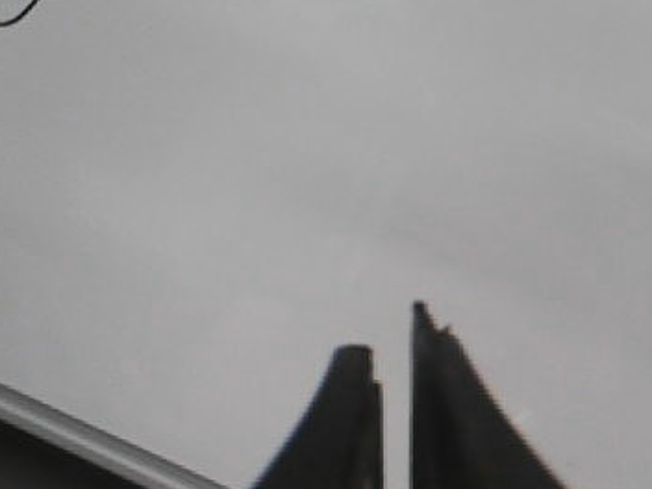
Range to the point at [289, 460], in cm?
Approximately 8.7 centimeters.
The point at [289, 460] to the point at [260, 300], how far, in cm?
Around 32.3 centimeters.
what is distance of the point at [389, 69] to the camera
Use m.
Depth: 0.357 meters.
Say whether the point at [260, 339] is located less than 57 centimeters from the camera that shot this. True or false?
true
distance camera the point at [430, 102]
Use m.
Its depth is about 0.353 meters.
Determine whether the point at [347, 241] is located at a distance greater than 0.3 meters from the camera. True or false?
true
